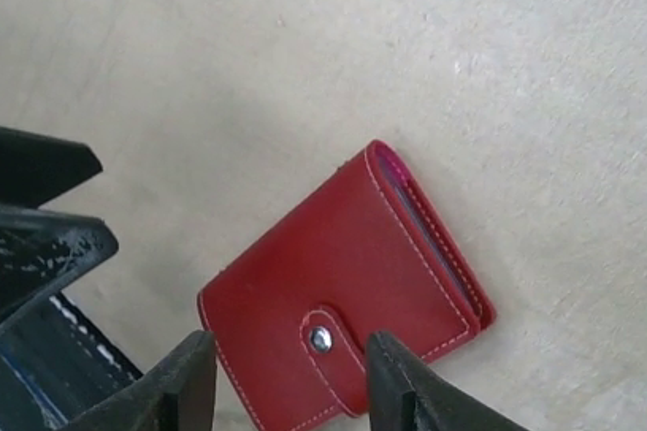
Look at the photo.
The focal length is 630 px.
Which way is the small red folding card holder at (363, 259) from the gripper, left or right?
Right.

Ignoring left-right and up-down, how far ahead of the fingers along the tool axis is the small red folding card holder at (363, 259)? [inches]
Approximately 2.2 in.

